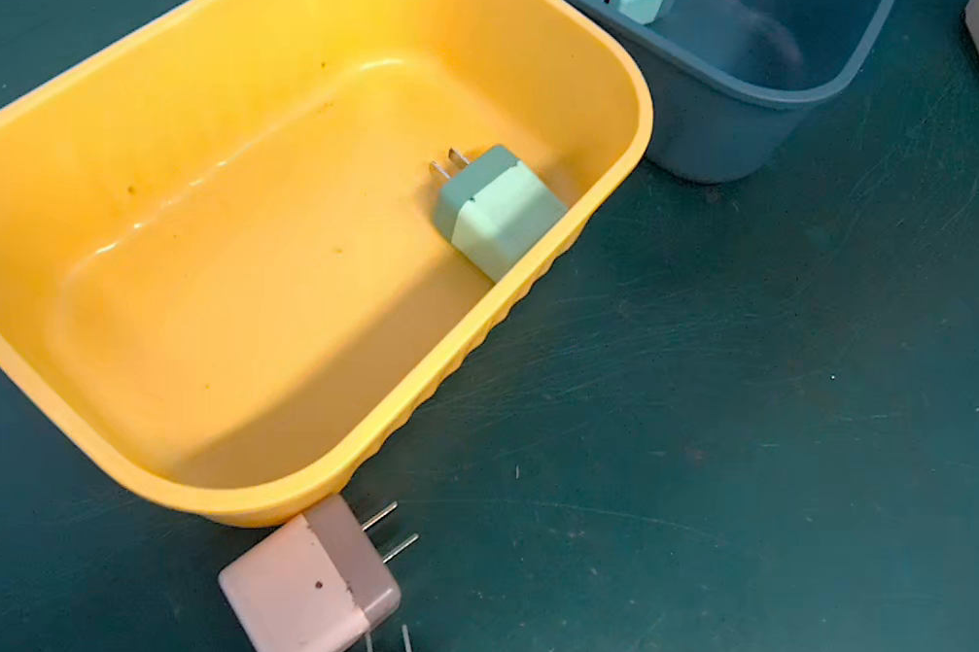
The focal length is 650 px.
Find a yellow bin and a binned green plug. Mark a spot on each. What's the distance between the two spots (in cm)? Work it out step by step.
Yellow bin: at (188, 254), depth ≈ 26.0 cm
Binned green plug: at (499, 209), depth ≈ 26.1 cm
Gap across the image ≈ 12.5 cm
Depth gap = 26.1 - 26.0 = 0.1 cm
Straight-line distance = √(gap across the image² + depth gap²) = √(12.5² + 0.1²) = 12.5 cm
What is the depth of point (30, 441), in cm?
22.7
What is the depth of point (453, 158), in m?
0.29
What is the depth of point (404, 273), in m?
0.27
